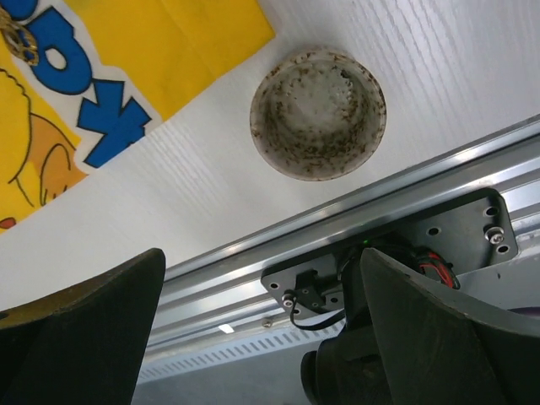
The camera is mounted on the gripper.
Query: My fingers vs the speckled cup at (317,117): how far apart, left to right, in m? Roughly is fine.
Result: 0.03 right
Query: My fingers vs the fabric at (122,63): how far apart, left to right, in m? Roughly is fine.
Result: 0.09 left
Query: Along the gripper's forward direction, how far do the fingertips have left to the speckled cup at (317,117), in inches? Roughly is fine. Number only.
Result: 4
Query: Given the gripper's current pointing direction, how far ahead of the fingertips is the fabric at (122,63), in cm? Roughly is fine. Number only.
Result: 12
